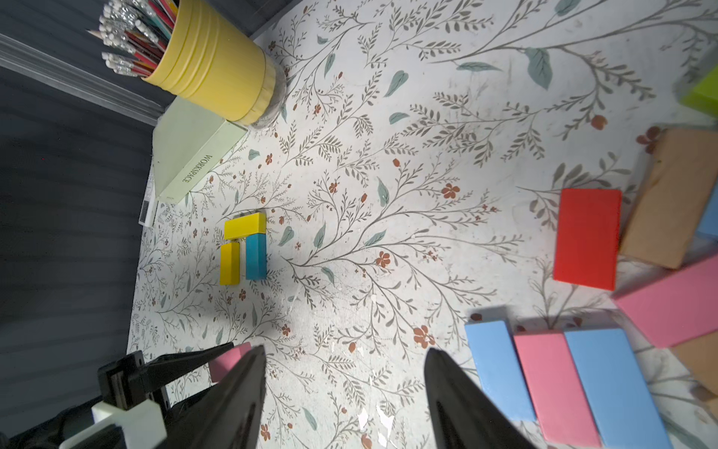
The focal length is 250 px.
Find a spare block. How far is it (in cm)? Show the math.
Position in the image: (587, 238)
Opposite edges: (583, 285), (592, 189)
Span in the image = √((592 − 583)² + (285 − 189)²) = 96 px
Real span ≈ 6.0 cm
Depth = focal length × real span ÷ span in the image = 250 × 6.0 ÷ 96 = 15.6 cm
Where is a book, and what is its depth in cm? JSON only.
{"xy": [186, 155], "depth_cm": 47.4}
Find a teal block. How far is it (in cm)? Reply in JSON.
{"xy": [255, 257], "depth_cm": 35.8}
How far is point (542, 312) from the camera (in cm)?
18.4
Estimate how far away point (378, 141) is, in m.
0.285
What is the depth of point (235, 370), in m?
0.080
